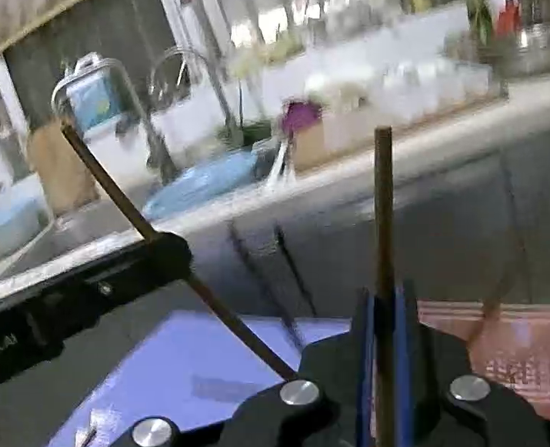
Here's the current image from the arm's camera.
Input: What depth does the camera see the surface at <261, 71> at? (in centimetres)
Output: Around 117.4 centimetres.
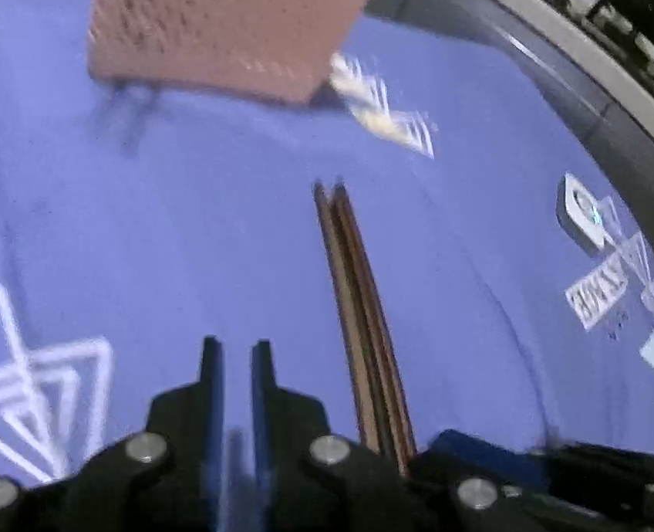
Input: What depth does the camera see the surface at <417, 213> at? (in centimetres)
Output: Around 31.1 centimetres.
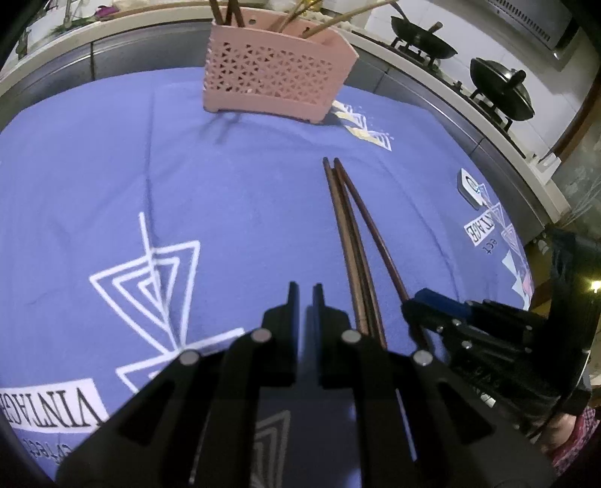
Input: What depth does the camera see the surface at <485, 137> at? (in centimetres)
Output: Around 47.2 centimetres.
